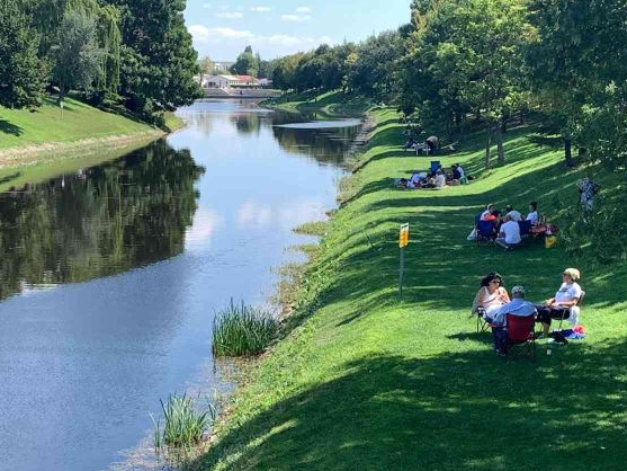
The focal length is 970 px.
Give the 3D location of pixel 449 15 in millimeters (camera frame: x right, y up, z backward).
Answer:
(8834, 14265, -62828)

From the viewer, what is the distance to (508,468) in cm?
1235

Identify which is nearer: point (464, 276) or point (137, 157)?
point (464, 276)

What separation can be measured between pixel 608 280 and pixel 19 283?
1948cm

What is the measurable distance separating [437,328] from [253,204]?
33.2m

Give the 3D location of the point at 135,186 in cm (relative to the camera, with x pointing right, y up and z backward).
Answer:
(-1083, 298, -5916)

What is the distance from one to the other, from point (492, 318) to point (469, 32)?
114 feet

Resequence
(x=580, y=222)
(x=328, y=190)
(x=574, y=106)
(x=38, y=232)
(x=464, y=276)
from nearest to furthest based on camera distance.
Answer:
(x=580, y=222)
(x=574, y=106)
(x=464, y=276)
(x=38, y=232)
(x=328, y=190)

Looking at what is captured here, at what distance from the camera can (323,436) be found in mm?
14748

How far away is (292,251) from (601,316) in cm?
1998

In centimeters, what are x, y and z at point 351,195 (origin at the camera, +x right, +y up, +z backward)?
(201, 209, -5078)

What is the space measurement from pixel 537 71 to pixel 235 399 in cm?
894

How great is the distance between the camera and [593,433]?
43.2 feet

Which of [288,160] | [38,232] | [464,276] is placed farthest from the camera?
[288,160]

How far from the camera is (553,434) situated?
13259 millimetres

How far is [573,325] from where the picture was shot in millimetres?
17416

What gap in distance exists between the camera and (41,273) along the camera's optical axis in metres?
33.7

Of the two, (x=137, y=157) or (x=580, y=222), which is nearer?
(x=580, y=222)

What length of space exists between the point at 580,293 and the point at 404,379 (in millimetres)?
3747

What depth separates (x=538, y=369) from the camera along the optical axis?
15985 millimetres

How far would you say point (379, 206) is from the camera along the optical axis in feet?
132

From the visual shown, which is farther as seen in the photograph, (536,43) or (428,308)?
(428,308)

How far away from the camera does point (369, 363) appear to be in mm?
17502
